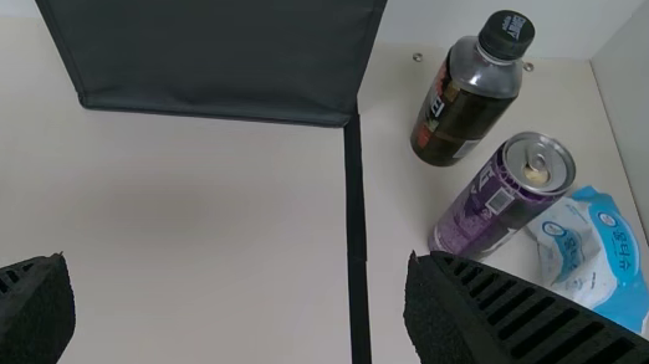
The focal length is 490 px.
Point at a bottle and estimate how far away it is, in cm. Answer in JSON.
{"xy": [479, 77], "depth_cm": 42.1}
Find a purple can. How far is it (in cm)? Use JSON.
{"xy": [529, 173], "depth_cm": 35.4}
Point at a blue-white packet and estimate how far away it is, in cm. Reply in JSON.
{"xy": [589, 257], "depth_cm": 42.6}
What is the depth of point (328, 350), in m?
0.435
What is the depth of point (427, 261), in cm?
10.5
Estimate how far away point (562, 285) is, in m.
0.437
